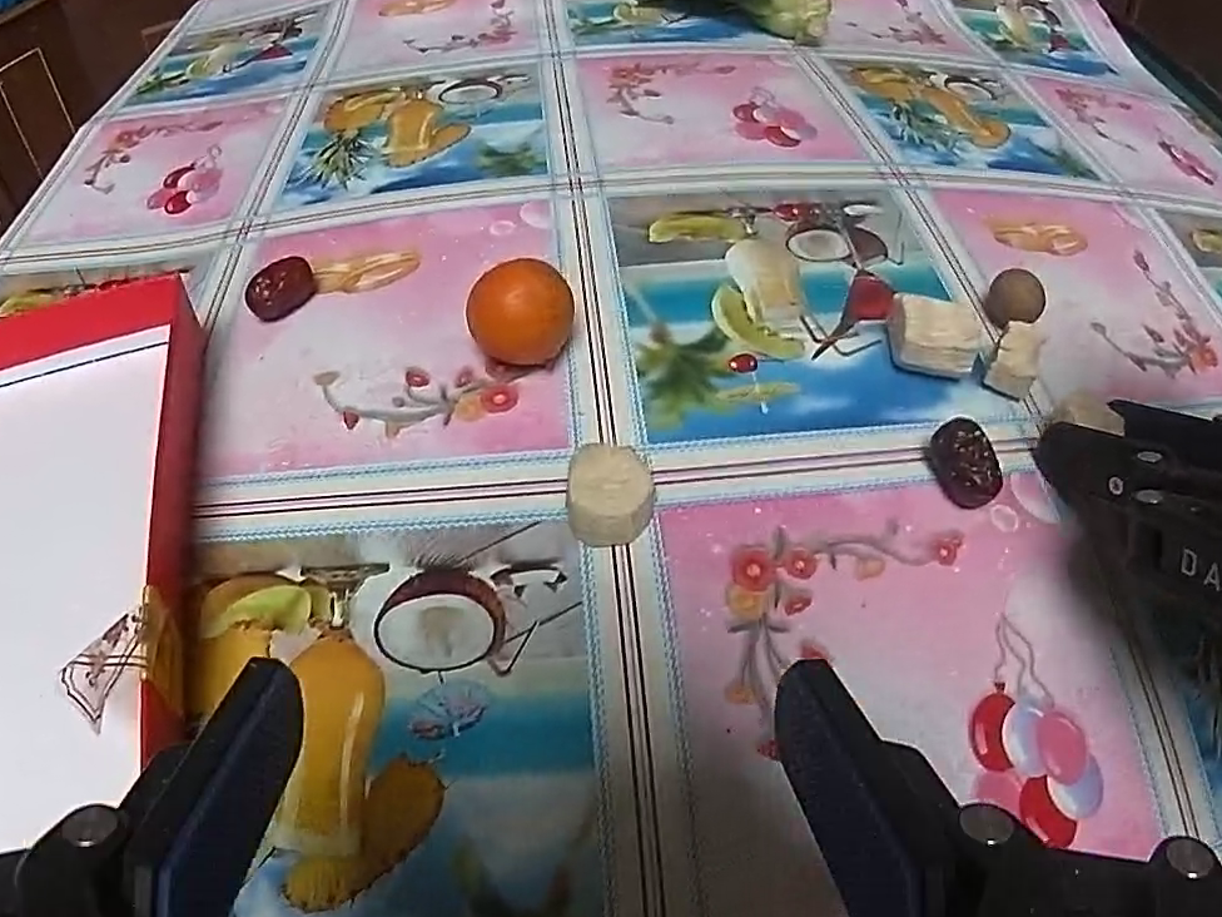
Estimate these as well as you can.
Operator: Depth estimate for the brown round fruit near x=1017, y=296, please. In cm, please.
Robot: 23.2cm
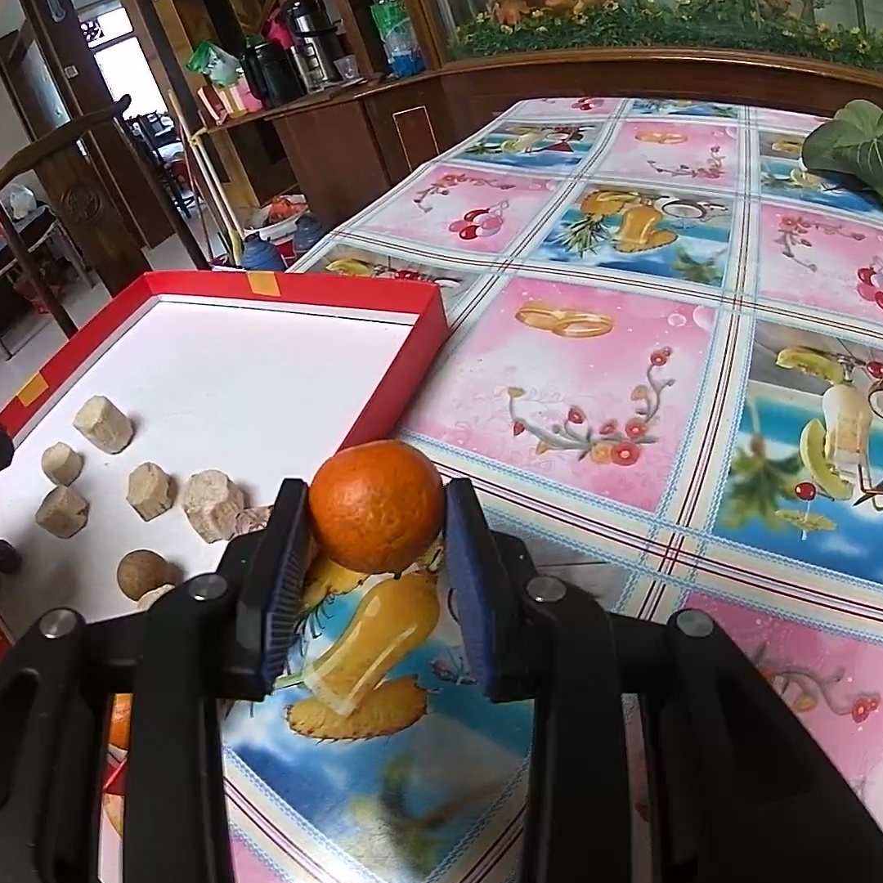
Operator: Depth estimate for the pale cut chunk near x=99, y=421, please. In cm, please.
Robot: 24.2cm
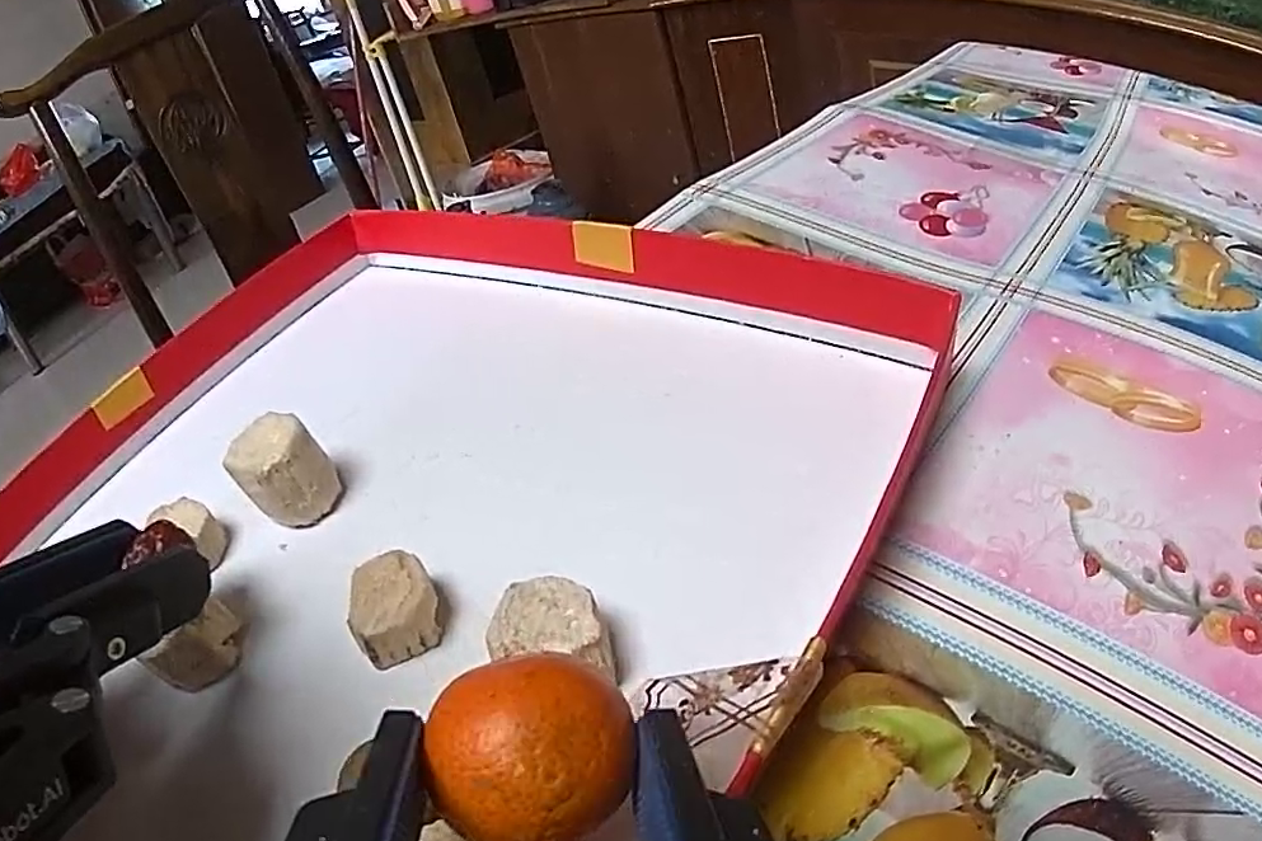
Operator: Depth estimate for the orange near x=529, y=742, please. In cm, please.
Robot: 10.6cm
